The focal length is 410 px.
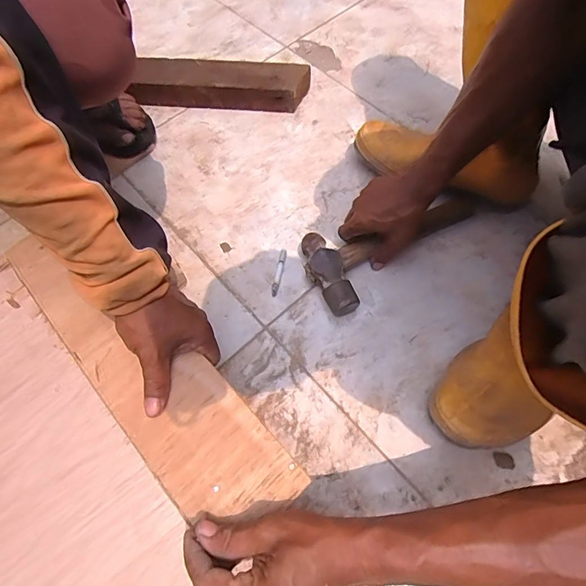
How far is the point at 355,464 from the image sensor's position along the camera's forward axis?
0.475 metres

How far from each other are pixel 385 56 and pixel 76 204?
669 mm

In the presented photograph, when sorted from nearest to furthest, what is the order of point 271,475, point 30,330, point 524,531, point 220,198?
1. point 524,531
2. point 271,475
3. point 30,330
4. point 220,198

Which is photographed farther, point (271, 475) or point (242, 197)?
point (242, 197)

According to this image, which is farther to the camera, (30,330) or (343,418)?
(343,418)

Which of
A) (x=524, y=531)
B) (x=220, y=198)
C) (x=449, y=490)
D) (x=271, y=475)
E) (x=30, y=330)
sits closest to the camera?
(x=524, y=531)

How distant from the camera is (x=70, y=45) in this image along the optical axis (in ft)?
0.942

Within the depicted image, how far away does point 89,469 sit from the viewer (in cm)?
36.3

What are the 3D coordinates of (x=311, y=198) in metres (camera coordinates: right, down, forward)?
(0.027, -0.146, 0.620)

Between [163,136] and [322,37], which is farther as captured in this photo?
[322,37]

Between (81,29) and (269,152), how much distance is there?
39.2 centimetres

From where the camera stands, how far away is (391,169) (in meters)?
0.577

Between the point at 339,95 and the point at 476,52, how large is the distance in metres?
0.303

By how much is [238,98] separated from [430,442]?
0.589 meters

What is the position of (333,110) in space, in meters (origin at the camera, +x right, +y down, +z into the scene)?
(0.069, -0.315, 0.693)

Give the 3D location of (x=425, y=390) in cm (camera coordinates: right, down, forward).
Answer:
(15.8, 11.5, 50.6)

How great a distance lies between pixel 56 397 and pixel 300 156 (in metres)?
0.478

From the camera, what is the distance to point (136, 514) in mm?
348

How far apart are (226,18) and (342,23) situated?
232 mm

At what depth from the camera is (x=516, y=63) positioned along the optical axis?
365mm

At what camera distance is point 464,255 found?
579mm

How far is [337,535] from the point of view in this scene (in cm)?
29.8

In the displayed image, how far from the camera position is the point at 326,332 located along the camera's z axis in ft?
1.759
